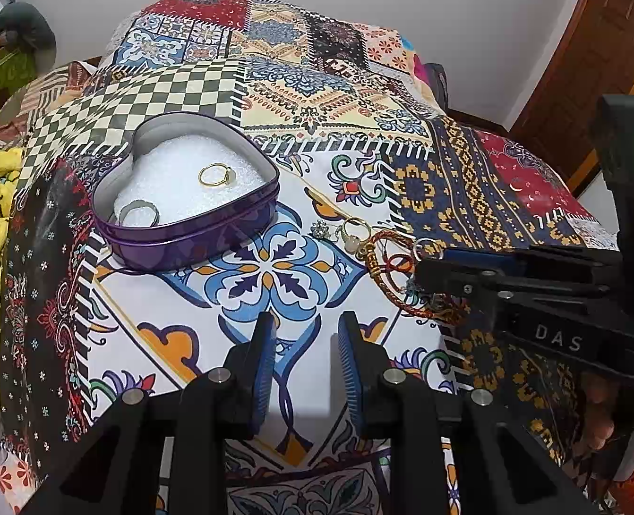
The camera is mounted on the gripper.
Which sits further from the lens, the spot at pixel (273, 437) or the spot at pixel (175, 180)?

The spot at pixel (175, 180).

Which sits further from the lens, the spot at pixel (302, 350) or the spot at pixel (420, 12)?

The spot at pixel (420, 12).

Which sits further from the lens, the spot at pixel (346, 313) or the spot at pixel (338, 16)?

The spot at pixel (338, 16).

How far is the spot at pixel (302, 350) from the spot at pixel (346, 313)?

0.029 meters.

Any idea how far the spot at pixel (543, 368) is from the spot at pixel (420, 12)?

1.660 meters.

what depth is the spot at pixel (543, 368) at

0.142 meters.

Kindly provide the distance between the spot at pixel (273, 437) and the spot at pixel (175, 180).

0.140 meters.

